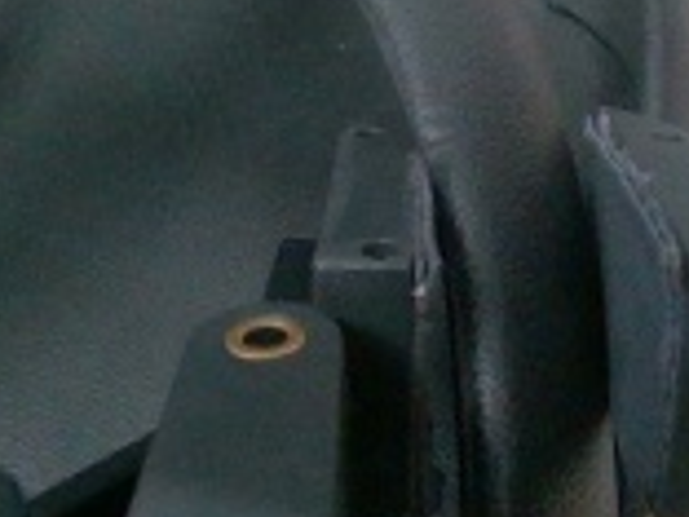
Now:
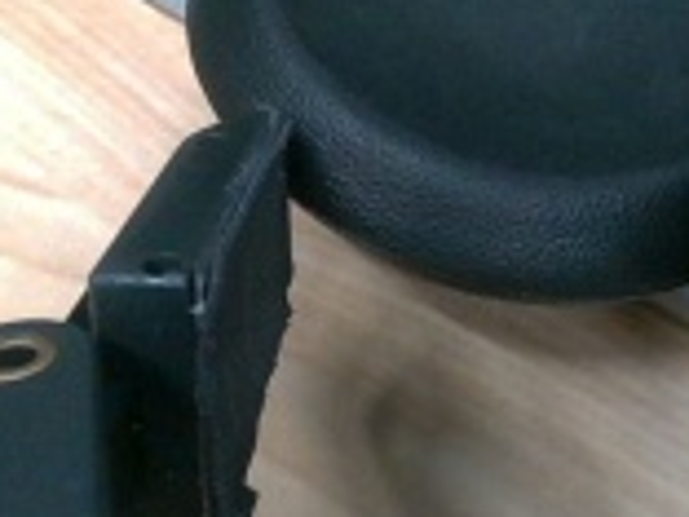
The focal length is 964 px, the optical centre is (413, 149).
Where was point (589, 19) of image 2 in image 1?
[237, 152]
